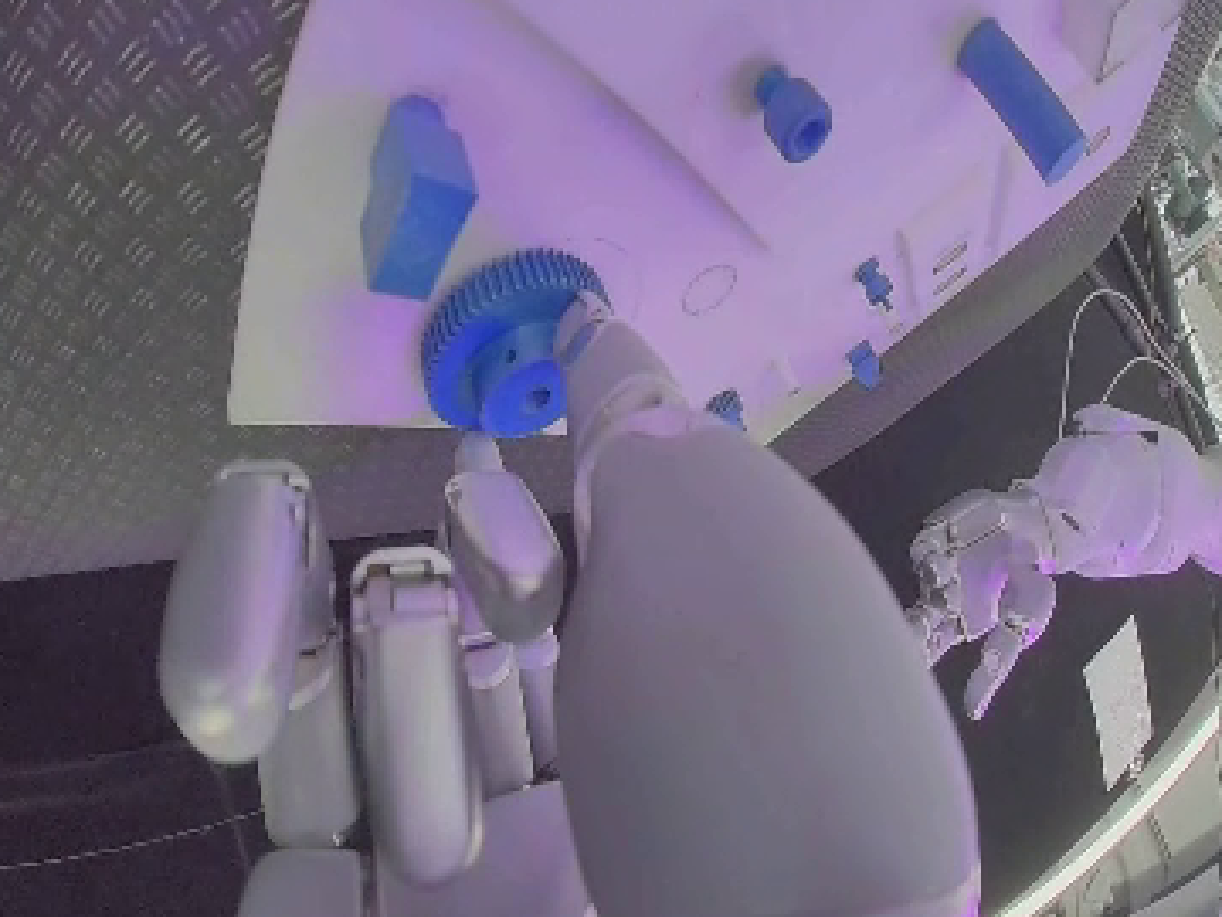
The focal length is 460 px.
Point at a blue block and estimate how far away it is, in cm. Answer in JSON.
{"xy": [422, 198], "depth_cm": 6.0}
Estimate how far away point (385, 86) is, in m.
0.06
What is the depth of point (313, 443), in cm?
13.9
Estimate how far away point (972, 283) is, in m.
0.28
